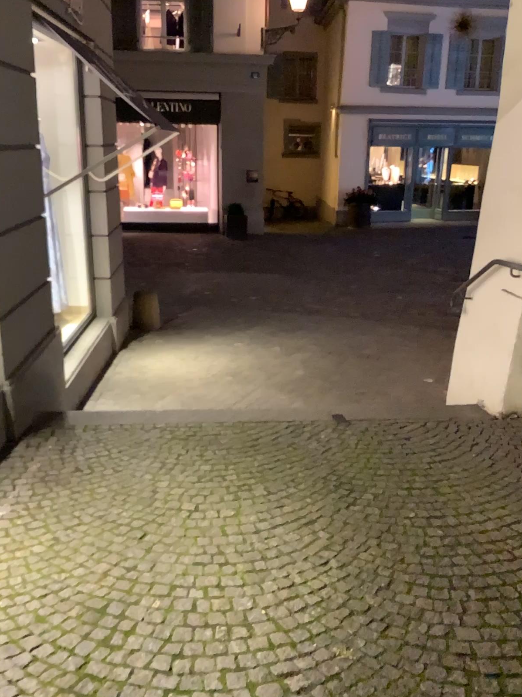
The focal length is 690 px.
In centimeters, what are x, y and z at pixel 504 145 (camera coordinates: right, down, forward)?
(140, -116, 400)

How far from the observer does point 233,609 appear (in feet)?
7.05

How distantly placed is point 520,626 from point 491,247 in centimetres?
249

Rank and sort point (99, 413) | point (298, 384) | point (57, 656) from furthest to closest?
point (298, 384) > point (99, 413) > point (57, 656)

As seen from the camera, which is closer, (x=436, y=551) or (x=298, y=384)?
(x=436, y=551)

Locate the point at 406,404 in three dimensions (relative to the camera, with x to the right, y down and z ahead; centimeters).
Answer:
(90, 34, 427)

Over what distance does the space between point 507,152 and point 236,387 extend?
2.14 m

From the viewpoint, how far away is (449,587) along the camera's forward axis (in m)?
2.31

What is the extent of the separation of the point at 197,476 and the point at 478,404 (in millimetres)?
1998

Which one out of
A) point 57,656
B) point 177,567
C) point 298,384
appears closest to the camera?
point 57,656

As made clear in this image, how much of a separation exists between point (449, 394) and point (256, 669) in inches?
114

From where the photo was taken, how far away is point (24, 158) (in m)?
3.74

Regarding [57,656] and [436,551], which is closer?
[57,656]

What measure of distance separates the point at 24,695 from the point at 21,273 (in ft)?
8.22

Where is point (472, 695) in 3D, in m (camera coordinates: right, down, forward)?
(0.55, 0.91, 1.81)

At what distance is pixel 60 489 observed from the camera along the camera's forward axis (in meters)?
2.99

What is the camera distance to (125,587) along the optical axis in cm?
225

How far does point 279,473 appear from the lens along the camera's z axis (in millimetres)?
3250

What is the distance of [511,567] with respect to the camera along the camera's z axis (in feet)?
7.94

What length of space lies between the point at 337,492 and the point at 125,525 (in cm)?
94

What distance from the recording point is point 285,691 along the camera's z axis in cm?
180

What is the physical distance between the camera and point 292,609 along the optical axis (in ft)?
7.10
